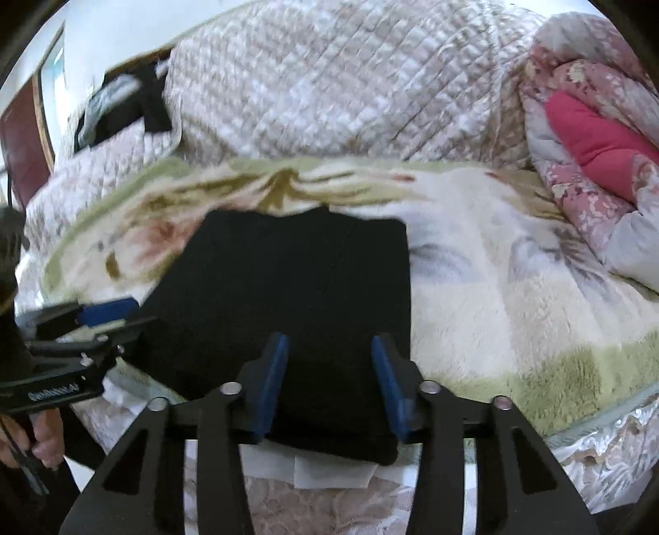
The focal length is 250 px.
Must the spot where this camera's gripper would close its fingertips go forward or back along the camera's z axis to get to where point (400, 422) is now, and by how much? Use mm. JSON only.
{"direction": "back", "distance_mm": 64}

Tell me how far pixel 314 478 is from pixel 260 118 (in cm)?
61.5

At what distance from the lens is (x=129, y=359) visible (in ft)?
0.466

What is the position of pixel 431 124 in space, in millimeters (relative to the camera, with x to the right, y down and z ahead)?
(207, -305, 413)

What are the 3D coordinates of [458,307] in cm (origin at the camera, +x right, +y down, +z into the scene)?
(9.7, 2.4, 17.1)

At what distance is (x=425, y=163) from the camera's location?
1.378ft

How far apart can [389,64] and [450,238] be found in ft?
1.290

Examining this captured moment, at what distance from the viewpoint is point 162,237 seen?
33.3 cm

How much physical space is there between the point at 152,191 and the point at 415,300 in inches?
21.86

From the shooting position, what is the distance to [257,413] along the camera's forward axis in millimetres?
65

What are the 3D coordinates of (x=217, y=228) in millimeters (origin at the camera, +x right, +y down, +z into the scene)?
(-105, -45, 224)

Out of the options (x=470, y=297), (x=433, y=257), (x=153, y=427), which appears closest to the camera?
(x=153, y=427)

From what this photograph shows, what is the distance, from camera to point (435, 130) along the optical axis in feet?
1.379

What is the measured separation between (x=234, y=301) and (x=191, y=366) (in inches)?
2.08

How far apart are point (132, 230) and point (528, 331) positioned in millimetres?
509

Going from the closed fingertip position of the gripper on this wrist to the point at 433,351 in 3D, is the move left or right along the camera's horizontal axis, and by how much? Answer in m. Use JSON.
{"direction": "right", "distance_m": 0.066}

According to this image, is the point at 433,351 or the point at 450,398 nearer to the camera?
the point at 450,398

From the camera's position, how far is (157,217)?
34.7 cm

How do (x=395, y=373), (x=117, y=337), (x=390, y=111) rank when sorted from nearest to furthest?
(x=395, y=373), (x=117, y=337), (x=390, y=111)

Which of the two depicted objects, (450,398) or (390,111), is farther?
(390,111)

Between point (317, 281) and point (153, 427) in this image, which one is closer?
point (153, 427)

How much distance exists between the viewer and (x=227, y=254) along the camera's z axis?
0.197m

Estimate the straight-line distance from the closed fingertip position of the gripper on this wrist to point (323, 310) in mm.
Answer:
29

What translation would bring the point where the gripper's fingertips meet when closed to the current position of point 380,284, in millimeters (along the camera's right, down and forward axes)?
(35, -31, 42)

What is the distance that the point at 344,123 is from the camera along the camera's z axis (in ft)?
1.466

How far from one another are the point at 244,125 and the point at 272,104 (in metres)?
0.083

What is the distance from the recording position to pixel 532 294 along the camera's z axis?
0.156 meters
